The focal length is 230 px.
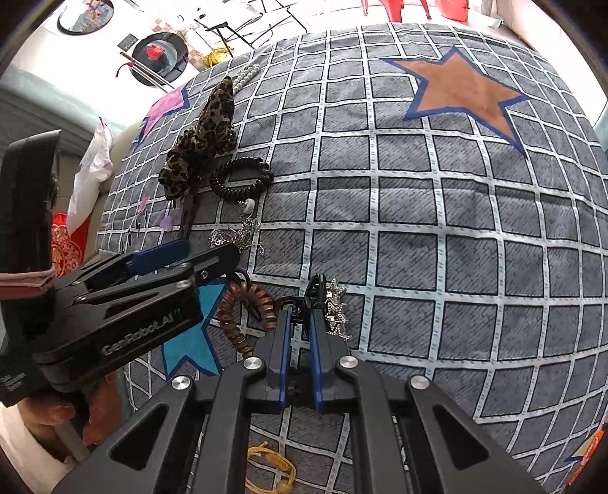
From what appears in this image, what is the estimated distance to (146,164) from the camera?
0.285m

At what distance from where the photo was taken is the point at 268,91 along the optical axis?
8.14 inches

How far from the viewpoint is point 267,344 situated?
0.089m

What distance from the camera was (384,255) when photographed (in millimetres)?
133

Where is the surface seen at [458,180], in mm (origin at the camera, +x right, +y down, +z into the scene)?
(104, -51, 119)

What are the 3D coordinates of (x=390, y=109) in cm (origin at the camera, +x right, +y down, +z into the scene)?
(7.3, -11.9, 14.7)

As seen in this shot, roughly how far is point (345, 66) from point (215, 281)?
24.5 centimetres

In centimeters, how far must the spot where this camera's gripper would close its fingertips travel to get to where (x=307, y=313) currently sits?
0.8

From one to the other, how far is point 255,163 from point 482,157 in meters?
0.176

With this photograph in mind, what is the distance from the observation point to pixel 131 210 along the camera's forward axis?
10.71 inches

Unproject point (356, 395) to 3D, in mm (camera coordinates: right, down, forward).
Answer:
(18, 41, 61)

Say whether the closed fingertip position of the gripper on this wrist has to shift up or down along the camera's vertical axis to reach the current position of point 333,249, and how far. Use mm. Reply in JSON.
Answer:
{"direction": "up", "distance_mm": 43}

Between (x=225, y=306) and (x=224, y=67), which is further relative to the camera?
(x=224, y=67)

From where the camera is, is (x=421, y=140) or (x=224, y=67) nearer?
(x=421, y=140)

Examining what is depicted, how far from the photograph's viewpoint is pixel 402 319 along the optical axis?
12.1cm

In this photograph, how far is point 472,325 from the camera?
0.337 ft

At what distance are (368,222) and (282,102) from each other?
15.3 cm

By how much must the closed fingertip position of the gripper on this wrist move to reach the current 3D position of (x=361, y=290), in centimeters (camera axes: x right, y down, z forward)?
(3.7, -1.8, 0.5)

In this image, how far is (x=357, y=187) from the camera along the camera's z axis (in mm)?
148

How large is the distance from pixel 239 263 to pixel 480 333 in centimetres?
17.1

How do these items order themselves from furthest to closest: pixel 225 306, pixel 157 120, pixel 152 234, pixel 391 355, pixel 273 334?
pixel 157 120, pixel 152 234, pixel 225 306, pixel 391 355, pixel 273 334

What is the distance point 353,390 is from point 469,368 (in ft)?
0.298

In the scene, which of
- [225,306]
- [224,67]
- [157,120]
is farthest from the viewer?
[157,120]

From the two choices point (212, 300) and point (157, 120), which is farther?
point (157, 120)

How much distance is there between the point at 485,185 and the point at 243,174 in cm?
18.8

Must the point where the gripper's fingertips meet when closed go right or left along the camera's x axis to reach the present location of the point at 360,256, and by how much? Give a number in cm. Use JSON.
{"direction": "right", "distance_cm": 3.7}

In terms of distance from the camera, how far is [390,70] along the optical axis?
154 millimetres
